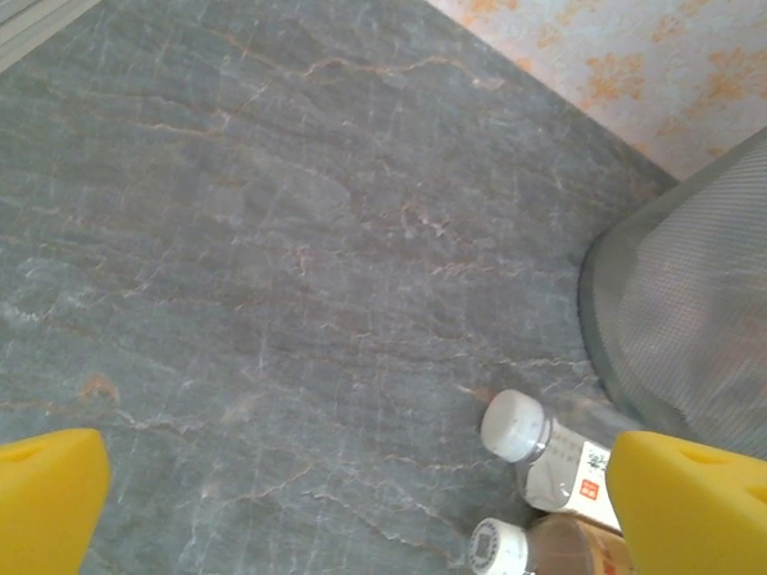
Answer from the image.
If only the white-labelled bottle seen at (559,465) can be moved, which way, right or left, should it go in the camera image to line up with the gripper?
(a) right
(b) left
b
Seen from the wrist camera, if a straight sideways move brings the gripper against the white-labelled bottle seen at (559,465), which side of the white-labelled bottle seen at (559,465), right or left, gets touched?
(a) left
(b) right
a
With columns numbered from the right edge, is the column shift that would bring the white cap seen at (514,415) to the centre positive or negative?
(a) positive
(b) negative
a
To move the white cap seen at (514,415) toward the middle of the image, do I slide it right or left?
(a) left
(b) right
a
